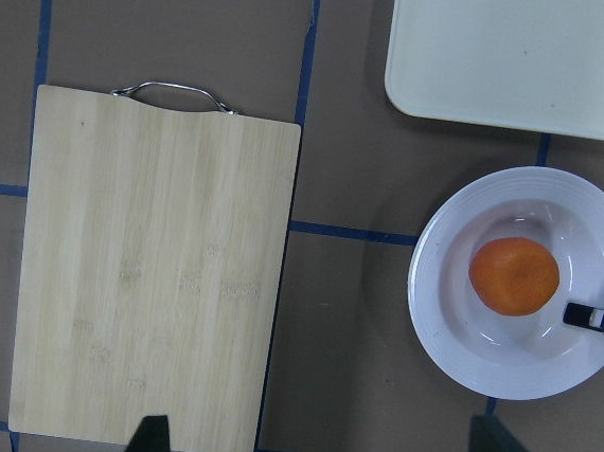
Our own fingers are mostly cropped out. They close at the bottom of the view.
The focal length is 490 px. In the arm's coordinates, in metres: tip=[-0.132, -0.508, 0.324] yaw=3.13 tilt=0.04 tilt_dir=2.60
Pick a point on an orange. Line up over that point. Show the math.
Orange: pixel (512, 270)
Going straight down, the gripper lands at: (277, 273)
Error right in the picture ~ 0.204 m
Error up in the picture ~ 0.007 m
Picture right, in the arm's axes = (cos(yaw), sin(yaw)) = (cos(3.13), sin(3.13)) = (-1.000, 0.012)
Picture up, in the arm's axes = (-sin(yaw), cos(yaw)) = (-0.012, -1.000)
Move = error right * picture right + error up * picture up = 0.204 * (-1.000, 0.012) + 0.007 * (-0.012, -1.000) = (-0.204, -0.005) m
Target = tip + move = (-0.132, -0.508) + (-0.204, -0.005) = (-0.336, -0.513) m
Length of the move = sqrt((-0.204)**2 + (-0.005)**2) = 0.204 m
Lined up before moving (within 0.02 m)? 0.204 >= 0.02, so no
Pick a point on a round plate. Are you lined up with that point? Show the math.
Round plate: pixel (529, 357)
Going straight down, the gripper lands at: (277, 273)
Error right in the picture ~ 0.254 m
Error up in the picture ~ -0.091 m
Picture right, in the arm's axes = (cos(yaw), sin(yaw)) = (cos(3.13), sin(3.13)) = (-1.000, 0.012)
Picture up, in the arm's axes = (-sin(yaw), cos(yaw)) = (-0.012, -1.000)
Move = error right * picture right + error up * picture up = 0.254 * (-1.000, 0.012) + (-0.091) * (-0.012, -1.000) = (-0.253, 0.094) m
Target = tip + move = (-0.132, -0.508) + (-0.253, 0.094) = (-0.385, -0.414) m
Length of the move = sqrt((-0.253)**2 + 0.094**2) = 0.270 m
Lined up (within 0.02 m)? 0.270 >= 0.02, so no
